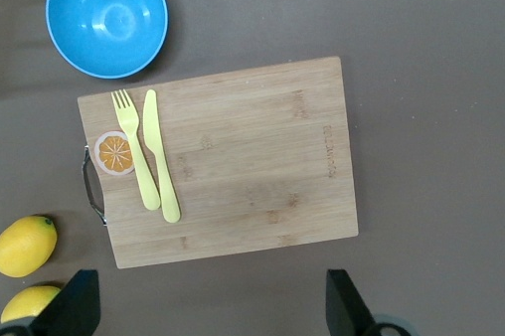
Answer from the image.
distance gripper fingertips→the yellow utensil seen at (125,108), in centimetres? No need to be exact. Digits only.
35
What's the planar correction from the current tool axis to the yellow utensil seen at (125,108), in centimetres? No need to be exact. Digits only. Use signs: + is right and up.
[-13, 6]
